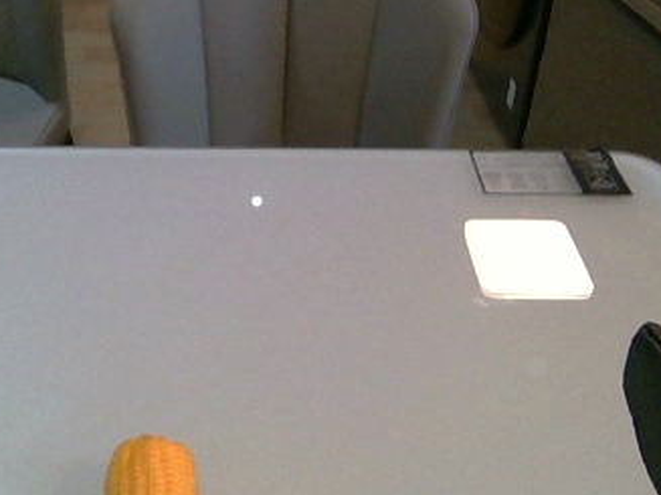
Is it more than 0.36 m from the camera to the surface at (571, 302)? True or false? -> true
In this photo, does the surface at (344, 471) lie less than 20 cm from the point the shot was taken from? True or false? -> false
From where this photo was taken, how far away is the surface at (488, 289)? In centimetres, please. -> 66.7 cm
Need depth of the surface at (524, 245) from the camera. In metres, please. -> 0.716 m
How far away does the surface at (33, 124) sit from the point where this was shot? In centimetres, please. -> 134.5 cm
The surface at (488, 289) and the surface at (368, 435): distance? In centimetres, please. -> 18.5 cm
